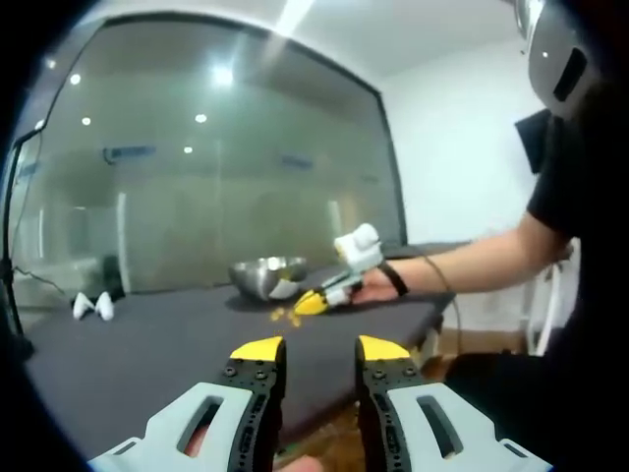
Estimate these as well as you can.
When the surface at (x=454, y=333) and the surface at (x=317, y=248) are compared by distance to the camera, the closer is the surface at (x=317, y=248).
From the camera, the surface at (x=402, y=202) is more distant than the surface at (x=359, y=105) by 269 mm.
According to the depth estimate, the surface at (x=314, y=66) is 1107 mm from the camera.
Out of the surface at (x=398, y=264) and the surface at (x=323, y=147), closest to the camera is the surface at (x=398, y=264).
